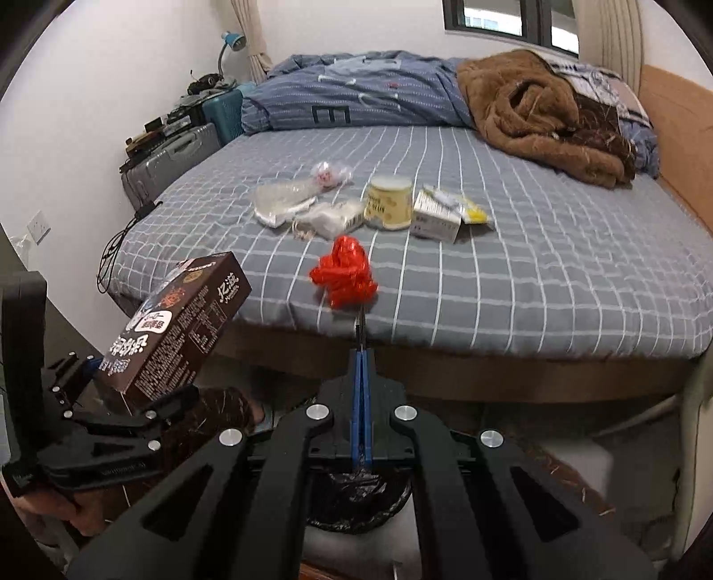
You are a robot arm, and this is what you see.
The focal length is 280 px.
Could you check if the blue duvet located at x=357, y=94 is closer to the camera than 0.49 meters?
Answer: no
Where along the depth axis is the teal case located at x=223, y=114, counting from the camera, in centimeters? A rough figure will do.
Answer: 96 centimeters
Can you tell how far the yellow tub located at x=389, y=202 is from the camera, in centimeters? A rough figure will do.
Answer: 39 centimeters
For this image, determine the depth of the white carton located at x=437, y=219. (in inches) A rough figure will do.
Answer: 14 inches
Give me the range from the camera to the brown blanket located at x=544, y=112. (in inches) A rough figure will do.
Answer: 24 inches
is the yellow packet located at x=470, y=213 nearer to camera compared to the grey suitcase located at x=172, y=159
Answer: yes
